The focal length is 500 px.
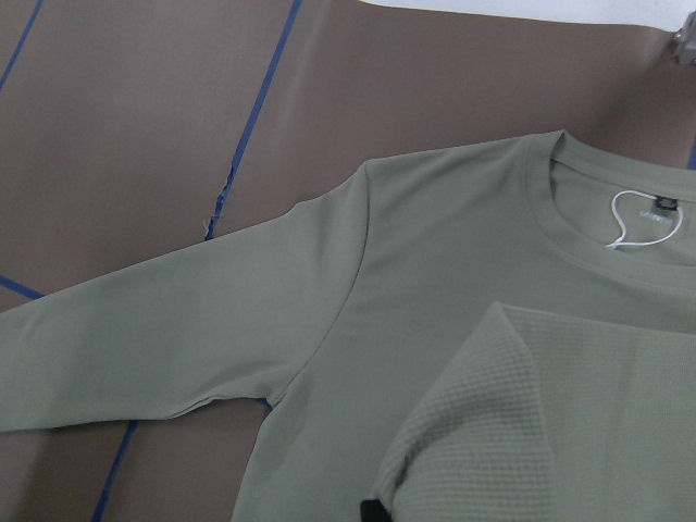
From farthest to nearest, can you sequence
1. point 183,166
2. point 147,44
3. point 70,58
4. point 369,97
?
point 70,58
point 147,44
point 183,166
point 369,97

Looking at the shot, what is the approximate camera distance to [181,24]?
0.588m

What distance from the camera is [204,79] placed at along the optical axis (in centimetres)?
55.7

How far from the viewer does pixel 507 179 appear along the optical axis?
0.425 m

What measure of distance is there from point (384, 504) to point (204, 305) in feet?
1.123

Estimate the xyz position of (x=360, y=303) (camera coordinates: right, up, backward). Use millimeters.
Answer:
(10, -39, -441)

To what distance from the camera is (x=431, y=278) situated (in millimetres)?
426

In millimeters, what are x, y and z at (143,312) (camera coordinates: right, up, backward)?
(-209, -54, -509)

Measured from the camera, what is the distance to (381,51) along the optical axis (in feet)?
1.620

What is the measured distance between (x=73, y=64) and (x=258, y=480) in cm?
55.0

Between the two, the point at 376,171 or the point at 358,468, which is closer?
the point at 358,468

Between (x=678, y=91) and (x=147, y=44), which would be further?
(x=147, y=44)

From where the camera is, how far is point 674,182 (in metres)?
0.385

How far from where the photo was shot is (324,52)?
51.4 centimetres

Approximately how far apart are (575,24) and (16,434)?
26.60 inches

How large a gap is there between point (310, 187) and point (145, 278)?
19.7 cm

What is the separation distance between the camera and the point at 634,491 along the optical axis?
26.2 centimetres

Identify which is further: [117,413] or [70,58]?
[70,58]

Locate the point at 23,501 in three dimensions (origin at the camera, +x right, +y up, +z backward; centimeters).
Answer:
(-32.7, -24.4, -50.1)

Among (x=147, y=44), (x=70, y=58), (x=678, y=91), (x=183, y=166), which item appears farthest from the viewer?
(x=70, y=58)

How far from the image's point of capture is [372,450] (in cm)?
40.6

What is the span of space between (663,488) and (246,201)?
15.81 inches

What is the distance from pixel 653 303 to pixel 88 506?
525mm
